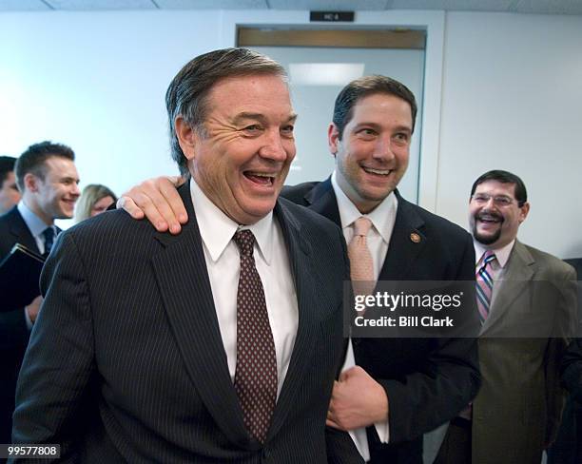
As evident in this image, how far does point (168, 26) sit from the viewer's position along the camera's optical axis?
2.82m

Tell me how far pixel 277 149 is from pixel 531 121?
5.33 ft

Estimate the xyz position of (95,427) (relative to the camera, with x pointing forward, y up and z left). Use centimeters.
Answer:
(84, -33, 33)

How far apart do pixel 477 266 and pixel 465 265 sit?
0.51 metres

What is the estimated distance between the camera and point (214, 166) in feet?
2.83

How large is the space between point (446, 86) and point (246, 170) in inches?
73.2

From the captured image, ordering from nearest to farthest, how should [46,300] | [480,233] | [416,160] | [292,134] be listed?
[46,300] → [292,134] → [480,233] → [416,160]

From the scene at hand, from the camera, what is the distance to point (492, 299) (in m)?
1.66

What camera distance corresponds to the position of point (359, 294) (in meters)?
1.20

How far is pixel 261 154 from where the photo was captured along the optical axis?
85 cm

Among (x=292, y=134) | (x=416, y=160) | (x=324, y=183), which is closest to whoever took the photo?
(x=292, y=134)

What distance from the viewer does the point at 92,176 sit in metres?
3.05

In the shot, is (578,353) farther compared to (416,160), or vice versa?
(416,160)

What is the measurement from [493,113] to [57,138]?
2.50 metres

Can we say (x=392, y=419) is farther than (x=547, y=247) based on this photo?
No

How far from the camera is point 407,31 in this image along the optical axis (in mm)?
2693

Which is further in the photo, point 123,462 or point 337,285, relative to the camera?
point 337,285

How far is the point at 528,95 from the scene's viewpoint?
83.2 inches

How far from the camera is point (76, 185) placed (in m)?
2.20

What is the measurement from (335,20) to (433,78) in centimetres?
68

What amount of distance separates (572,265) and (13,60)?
10.6ft

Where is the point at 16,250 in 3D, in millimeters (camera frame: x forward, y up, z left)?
(1404, -52, 775)

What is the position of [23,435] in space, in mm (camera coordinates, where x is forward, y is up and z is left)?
(772, -317, 416)
